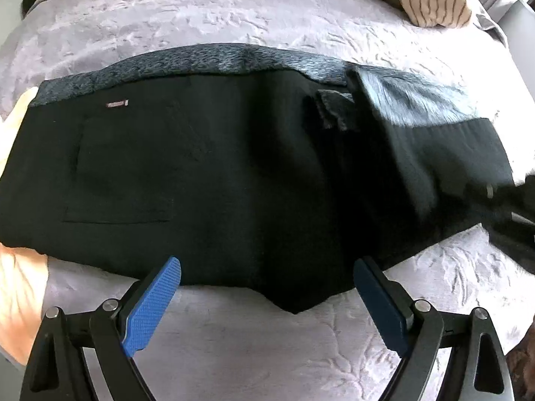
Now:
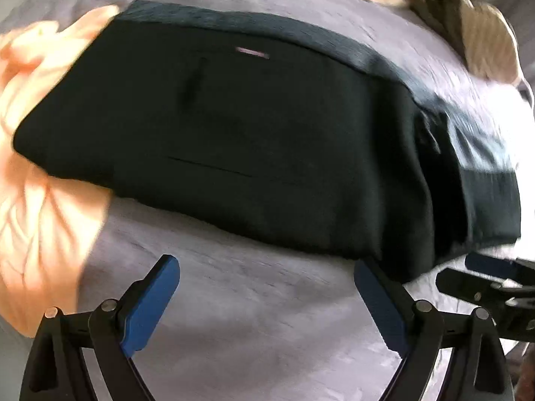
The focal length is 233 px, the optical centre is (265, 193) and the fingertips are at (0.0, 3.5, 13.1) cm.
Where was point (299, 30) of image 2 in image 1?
[155, 61]
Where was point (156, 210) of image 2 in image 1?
[69, 262]
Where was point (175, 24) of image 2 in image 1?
[65, 99]
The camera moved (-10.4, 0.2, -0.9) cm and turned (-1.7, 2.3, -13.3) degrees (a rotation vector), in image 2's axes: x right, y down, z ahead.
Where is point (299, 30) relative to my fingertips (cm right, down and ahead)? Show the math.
In image 1: (155, 61)
Lens distortion: too large to triangulate
Depth ≈ 17.0 cm
Right of the camera ≈ 3.1 cm
Down from the camera ≈ -14.7 cm
Offset = (right, down, depth) − fingertips = (3.1, -14.7, 17.0) − (0.0, 3.5, 13.1) = (3.1, -18.2, 3.9) cm
Would the fingertips close on that exact spot? no
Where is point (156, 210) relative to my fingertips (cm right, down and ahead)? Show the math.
In image 1: (69, 262)
Lens distortion: too large to triangulate
Depth ≈ 14.6 cm
Right of the camera ≈ -7.5 cm
Down from the camera ≈ 1.1 cm
Offset = (right, down, depth) − fingertips = (-7.5, 1.1, 14.6) − (0.0, 3.5, 13.1) = (-7.5, -2.4, 1.5) cm
Would the fingertips close on that exact spot? no
